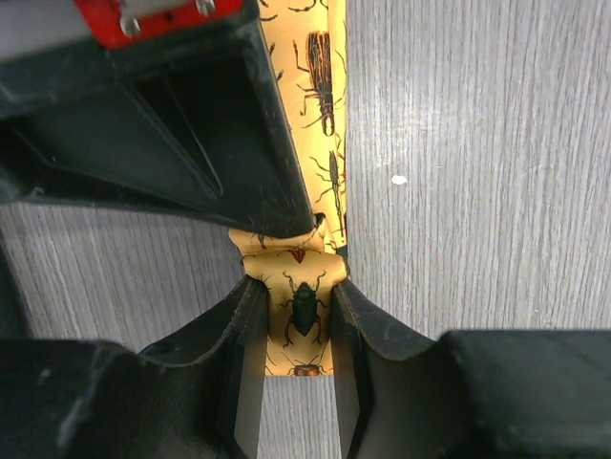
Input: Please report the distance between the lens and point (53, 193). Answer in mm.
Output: 86 millimetres from the camera.
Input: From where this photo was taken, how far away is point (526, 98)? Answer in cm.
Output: The depth is 14.4 centimetres.
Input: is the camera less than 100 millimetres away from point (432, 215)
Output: No
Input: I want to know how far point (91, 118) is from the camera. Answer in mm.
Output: Close to 78 millimetres.
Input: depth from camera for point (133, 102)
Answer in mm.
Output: 76 millimetres, roughly.
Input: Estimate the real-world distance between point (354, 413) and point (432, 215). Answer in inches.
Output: It's about 4.0 inches.
